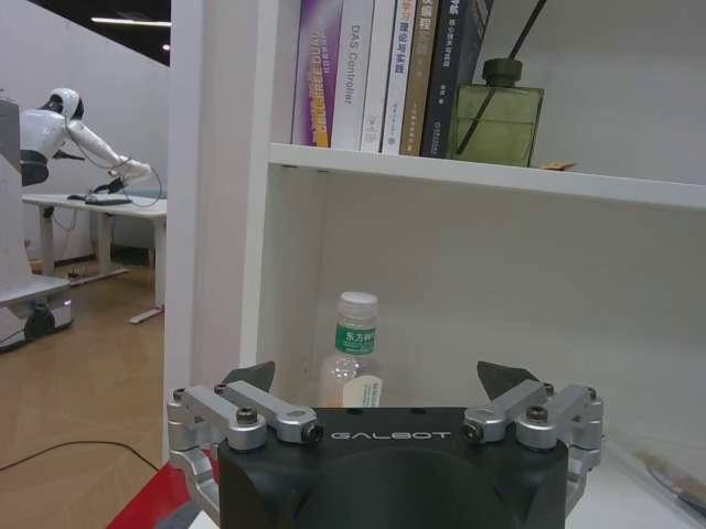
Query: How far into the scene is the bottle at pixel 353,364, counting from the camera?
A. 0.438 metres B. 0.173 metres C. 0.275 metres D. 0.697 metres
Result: A
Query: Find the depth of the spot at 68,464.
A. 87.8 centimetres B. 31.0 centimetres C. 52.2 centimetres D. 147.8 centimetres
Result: D
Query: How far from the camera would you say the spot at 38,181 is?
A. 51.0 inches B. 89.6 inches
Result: B
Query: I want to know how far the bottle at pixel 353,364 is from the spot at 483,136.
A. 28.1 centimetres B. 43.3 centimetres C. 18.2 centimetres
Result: A
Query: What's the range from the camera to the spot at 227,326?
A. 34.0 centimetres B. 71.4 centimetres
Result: B
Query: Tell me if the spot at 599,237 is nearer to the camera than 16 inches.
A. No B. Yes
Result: A
